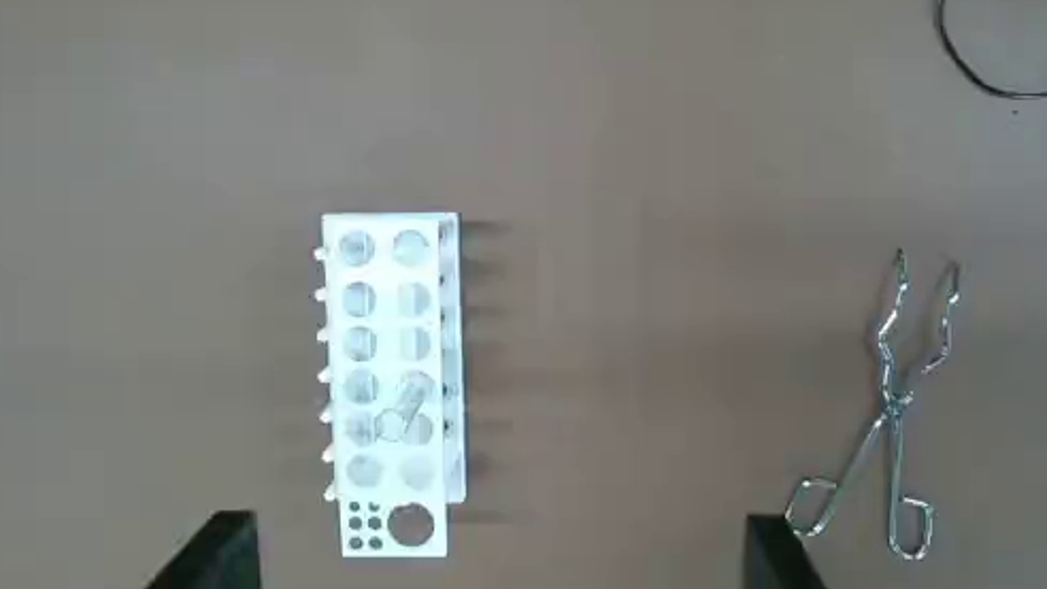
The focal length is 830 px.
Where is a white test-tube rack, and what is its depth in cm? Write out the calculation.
Position in the image: (392, 381)
Edge pixels: (387, 214), (397, 558)
Size in pixels = sqrt((397 - 387)**2 + (558 - 214)**2) = 344 px
Physical size ~ 22.6 cm
Distance = focal length * physical size / size in pixels = 830 * 22.6 / 344 = 54.5 cm
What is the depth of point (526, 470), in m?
0.63
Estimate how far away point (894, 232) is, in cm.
60.3
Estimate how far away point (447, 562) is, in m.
0.64
